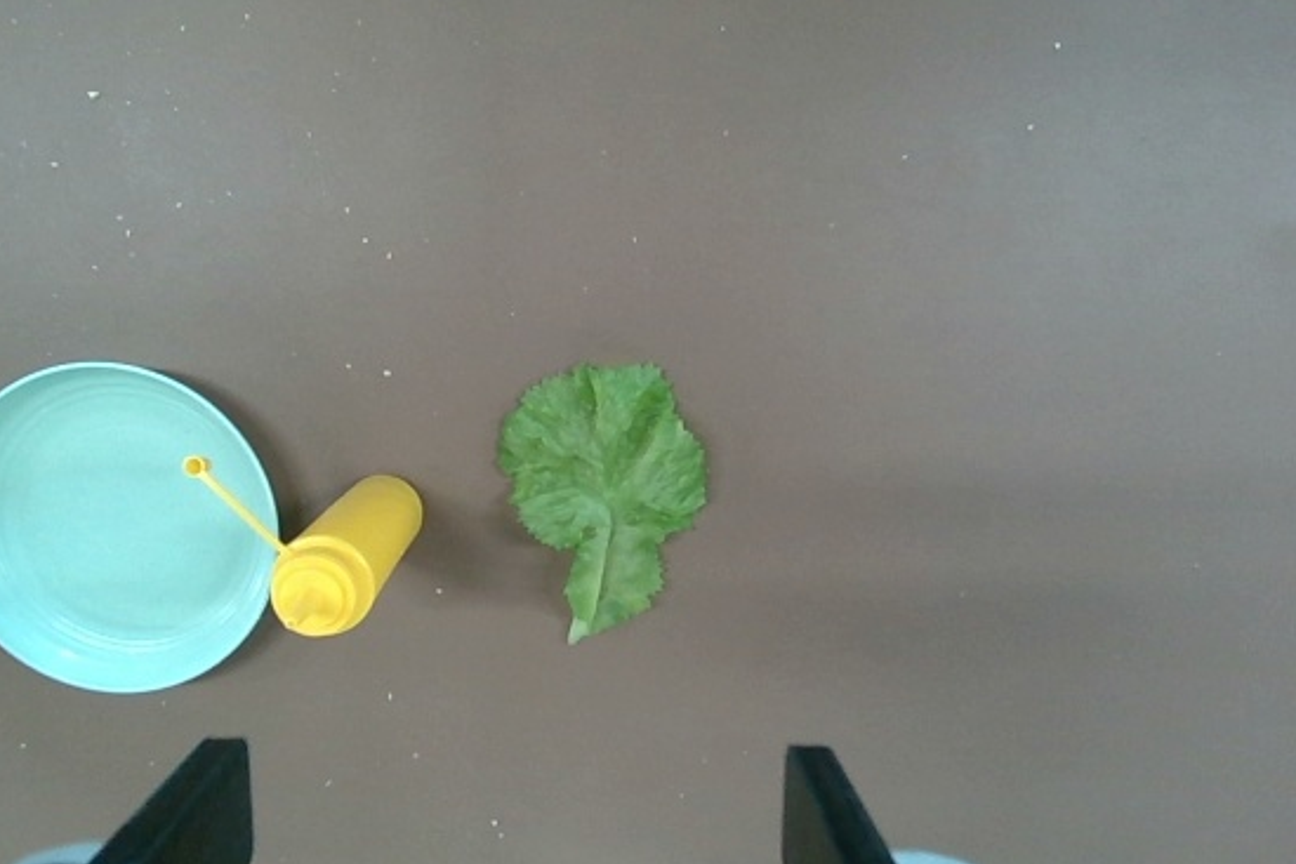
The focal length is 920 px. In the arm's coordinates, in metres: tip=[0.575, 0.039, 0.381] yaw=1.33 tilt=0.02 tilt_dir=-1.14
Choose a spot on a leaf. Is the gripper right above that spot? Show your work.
Leaf: pixel (597, 453)
Spot straight below the gripper: (569, 456)
Error right in the picture: about 0.016 m
Error up in the picture: about 0.002 m
Picture right, in the arm's axes = (cos(yaw), sin(yaw)) = (cos(1.33), sin(1.33)) = (0.238, 0.971)
Picture up, in the arm's axes = (-sin(yaw), cos(yaw)) = (-0.971, 0.238)
Move = error right * picture right + error up * picture up = 0.016 * (0.238, 0.971) + 0.002 * (-0.971, 0.238) = (0.002, 0.016) m
New position = tip + move = (0.575, 0.039) + (0.002, 0.016) = (0.577, 0.055) m
Distance to move = sqrt(0.002^2 + 0.016^2) = 0.016 m
Lined up (within 0.02 m)? 0.016 < 0.02, so yes
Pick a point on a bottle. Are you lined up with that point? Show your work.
Bottle: pixel (331, 573)
Spot straight below the gripper: (569, 456)
Error right in the picture: about -0.103 m
Error up in the picture: about -0.029 m
Picture right, in the arm's axes = (cos(yaw), sin(yaw)) = (cos(1.33), sin(1.33)) = (0.238, 0.971)
Picture up, in the arm's axes = (-sin(yaw), cos(yaw)) = (-0.971, 0.238)
Move = error right * picture right + error up * picture up = -0.103 * (0.238, 0.971) + (-0.029) * (-0.971, 0.238) = (0.004, -0.107) m
New position = tip + move = (0.575, 0.039) + (0.004, -0.107) = (0.579, -0.068) m
Distance to move = sqrt(0.004^2 + (-0.107)^2) = 0.107 m
Lined up (within 0.02 m)? 0.107 >= 0.02, so no
